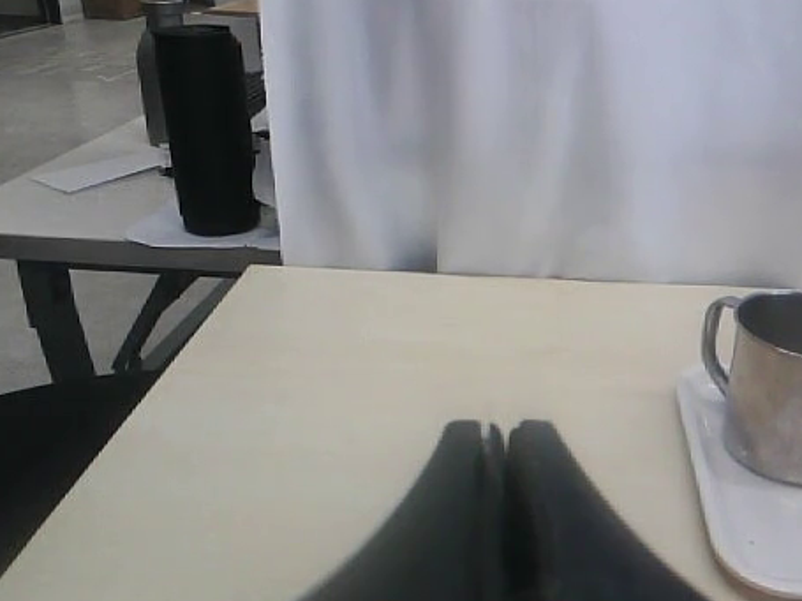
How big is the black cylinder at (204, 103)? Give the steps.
Real size ≈ 20.0 cm
Edge pixels: (195, 25), (221, 235)
Size in the image = √((221 - 195)² + (235 - 25)²) = 212 px
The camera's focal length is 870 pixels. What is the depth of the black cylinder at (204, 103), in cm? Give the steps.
Depth = focal length × real size / size in the image = 870 × 20.0 / 212 = 82.1 cm
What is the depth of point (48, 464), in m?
0.584
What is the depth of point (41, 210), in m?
0.921
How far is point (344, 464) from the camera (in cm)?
51.5
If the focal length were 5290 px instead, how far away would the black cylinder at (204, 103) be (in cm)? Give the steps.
Depth = focal length × real size / size in the image = 5290 × 20.0 / 212 = 499.1 cm
